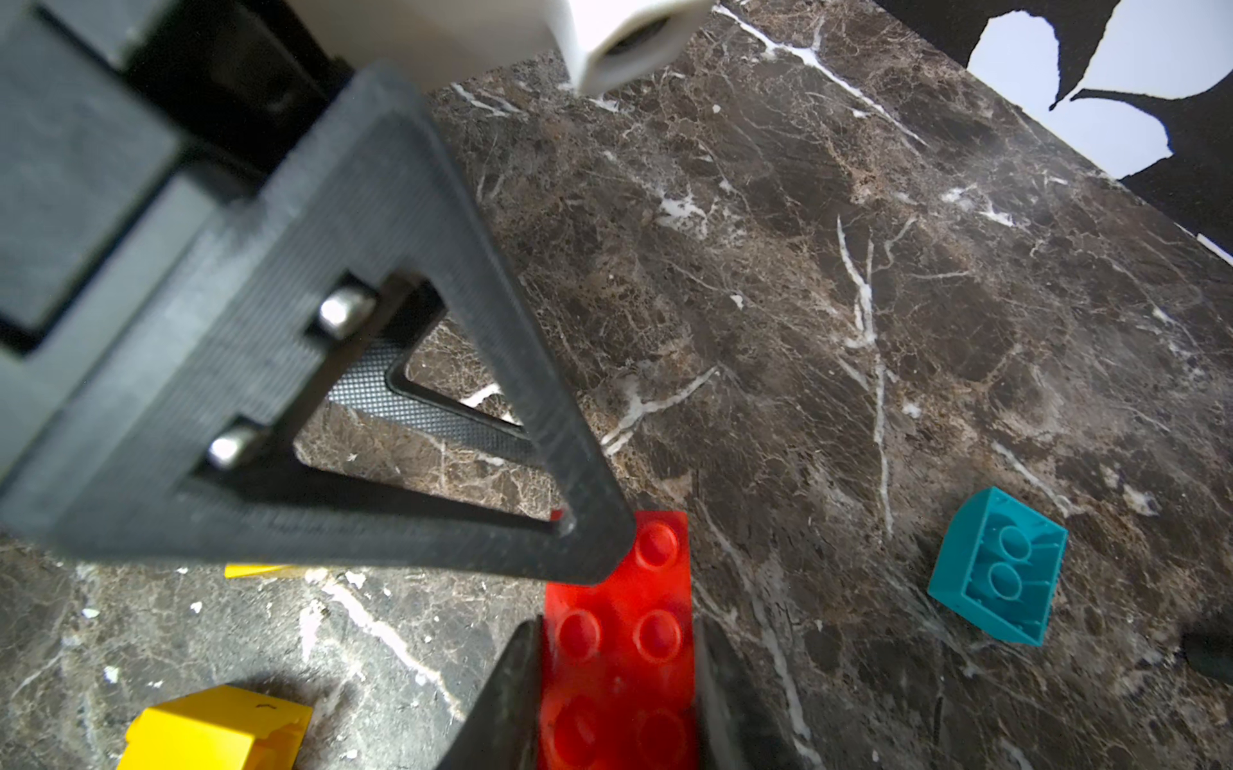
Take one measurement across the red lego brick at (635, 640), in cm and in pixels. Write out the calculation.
True size ≈ 2.9 cm
Opposite edges: (544, 640), (693, 640)
Size in pixels = 693 − 544 = 149 px
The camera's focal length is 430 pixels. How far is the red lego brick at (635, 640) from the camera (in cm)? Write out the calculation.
Distance = focal length × true size / size in pixels = 430 × 2.9 / 149 = 8.4 cm
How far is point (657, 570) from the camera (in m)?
0.088
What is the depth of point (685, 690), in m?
0.082
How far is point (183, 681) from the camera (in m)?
0.170
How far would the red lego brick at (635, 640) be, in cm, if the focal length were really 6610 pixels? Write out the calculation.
Distance = focal length × true size / size in pixels = 6610 × 2.9 / 149 = 128.7 cm
